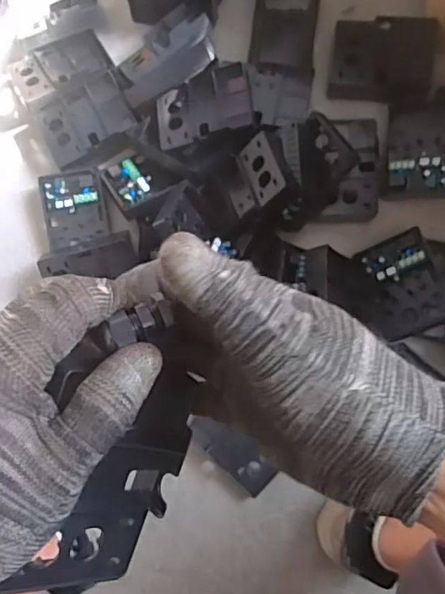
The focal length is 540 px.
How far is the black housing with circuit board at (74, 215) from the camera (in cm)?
76.0
